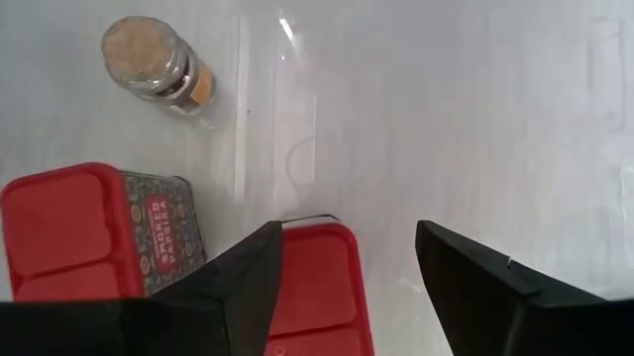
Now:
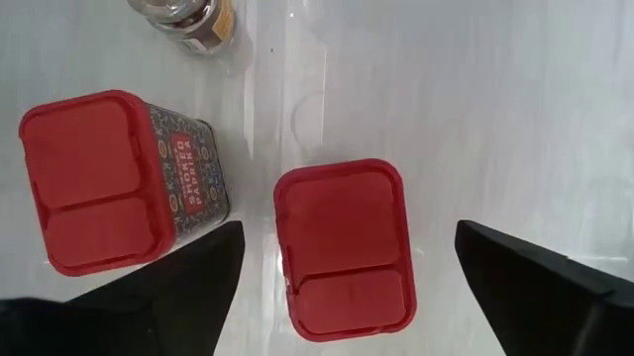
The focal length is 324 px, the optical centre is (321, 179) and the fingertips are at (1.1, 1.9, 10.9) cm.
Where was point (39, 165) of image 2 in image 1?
[15, 236]
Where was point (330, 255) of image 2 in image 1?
[290, 315]
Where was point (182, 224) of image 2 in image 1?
[153, 285]
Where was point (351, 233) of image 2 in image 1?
[309, 294]
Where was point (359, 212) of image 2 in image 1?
[316, 273]
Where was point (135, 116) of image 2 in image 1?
[109, 186]
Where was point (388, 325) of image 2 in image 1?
out of view
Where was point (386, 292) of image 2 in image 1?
[341, 351]
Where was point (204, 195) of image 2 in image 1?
[178, 252]
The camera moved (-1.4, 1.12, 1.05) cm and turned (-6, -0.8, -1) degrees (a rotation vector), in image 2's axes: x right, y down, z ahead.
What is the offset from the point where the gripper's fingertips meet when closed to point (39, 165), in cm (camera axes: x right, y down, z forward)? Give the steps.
In image 1: (15, 236)
Lens distortion: small
Without the rotation = (15, 236) rotated by (6, 0.8, 1) degrees = (26, 196)
Parallax in y = 196 - 165 = 31 px
Pixels from centre = 196 - 179 = 17 px
Depth = (focal length * move down - pixels from centre * move ahead) / parallax = (324 * 1.12 - 17 * 1.05) / 31 = (362.88 - 17.85) / 31 = 345.03 / 31 = 11.1 cm
Right of the camera = (x - centre x) * depth / focal length = (39 - 321) * 11.1 / 324 = -9.7 cm
Down from the camera = (y - centre y) * depth / focal length = (165 - 179) * 11.1 / 324 = -0.5 cm
Offset = (right, down, depth) - fingertips = (-9.7, -0.5, 11.1) - (1.1, 1.9, 10.9) = (-10.8, -2.4, 0.2) cm
If I closed now, would that point be between the fingertips? no
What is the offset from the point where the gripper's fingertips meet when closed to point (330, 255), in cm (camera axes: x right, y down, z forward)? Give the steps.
In image 1: (290, 315)
Lens distortion: small
Without the rotation = (290, 315) rotated by (6, 0.8, 1) degrees = (294, 276)
Parallax in x = 294 - 330 = -36 px
Pixels from centre = 294 - 321 = -27 px
Depth = (focal length * move right - pixels from centre * move ahead) / parallax = (324 * (-1.4) - (-27) * 1.05) / (-36) = (-453.6 - (-28.35)) / (-36) = -425.25 / (-36) = 11.8 cm
Right of the camera = (x - centre x) * depth / focal length = (330 - 321) * 11.8 / 324 = 0.3 cm
Down from the camera = (y - centre y) * depth / focal length = (255 - 179) * 11.8 / 324 = 2.8 cm
Offset = (right, down, depth) - fingertips = (0.3, 2.8, 11.8) - (1.1, 1.9, 10.9) = (-0.8, 0.9, 0.9) cm
If I closed now, would that point be between the fingertips? maybe
